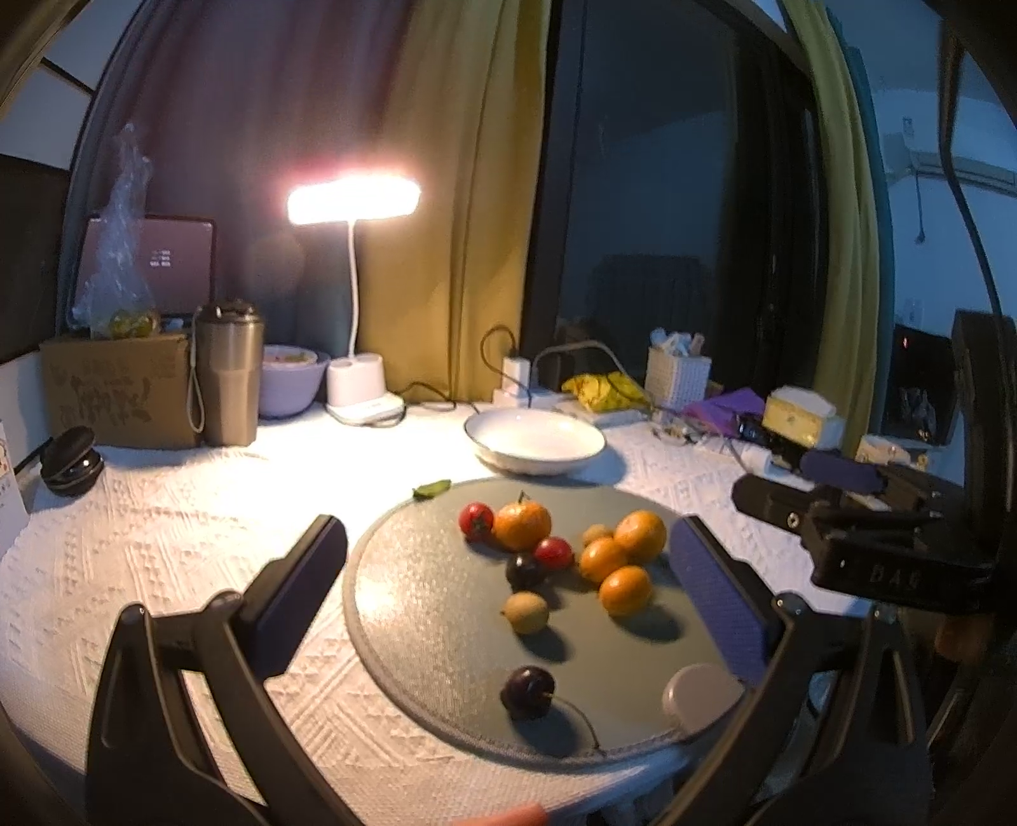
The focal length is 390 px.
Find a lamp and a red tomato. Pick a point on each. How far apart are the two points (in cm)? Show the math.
Lamp: pixel (365, 196), depth ≈ 37.1 cm
Red tomato: pixel (475, 517), depth ≈ 29.0 cm
Gap in the image plane ≈ 35.0 cm
Depth gap = 37.1 - 29.0 = 8.1 cm
Straight-line distance = √(gap in the image plane² + depth gap²) = √(35.0² + 8.1²) = 35.9 cm
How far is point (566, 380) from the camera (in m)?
0.674
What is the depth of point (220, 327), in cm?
32.1
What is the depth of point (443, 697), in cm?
16.0
